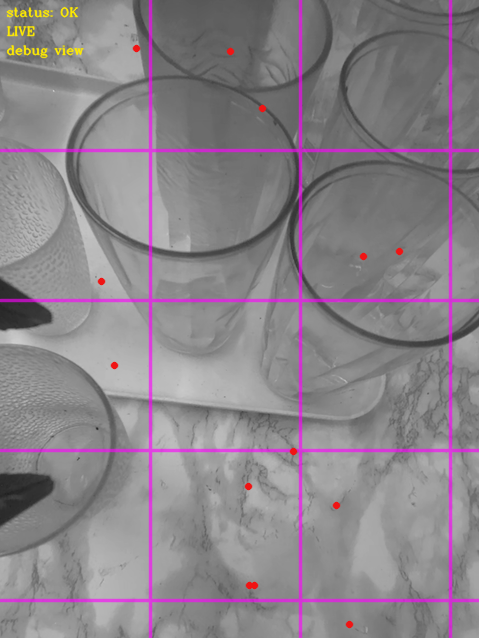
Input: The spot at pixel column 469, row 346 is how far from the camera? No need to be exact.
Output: Approx. 304 mm
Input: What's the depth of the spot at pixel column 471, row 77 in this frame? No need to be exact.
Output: Approx. 209 mm
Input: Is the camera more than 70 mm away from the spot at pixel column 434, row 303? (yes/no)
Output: Yes
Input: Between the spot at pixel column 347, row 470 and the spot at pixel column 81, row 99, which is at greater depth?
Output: The spot at pixel column 81, row 99
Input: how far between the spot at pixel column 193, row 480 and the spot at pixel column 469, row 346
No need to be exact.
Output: Approx. 234 mm
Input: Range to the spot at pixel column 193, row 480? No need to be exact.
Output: Approx. 235 mm
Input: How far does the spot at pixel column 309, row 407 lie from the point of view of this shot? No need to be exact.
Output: Approx. 263 mm
